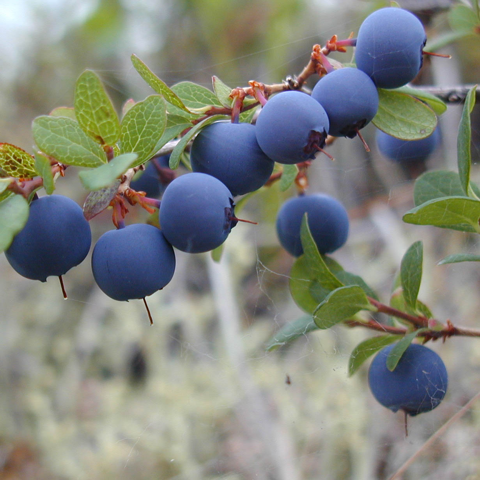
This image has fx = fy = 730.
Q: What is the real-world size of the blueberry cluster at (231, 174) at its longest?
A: I make the blueberry cluster at (231, 174) about 4.5 cm.
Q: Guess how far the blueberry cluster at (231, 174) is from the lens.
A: That's 7.6 cm.
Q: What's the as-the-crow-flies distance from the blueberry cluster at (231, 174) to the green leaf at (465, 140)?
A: My estimate is 2.5 cm.
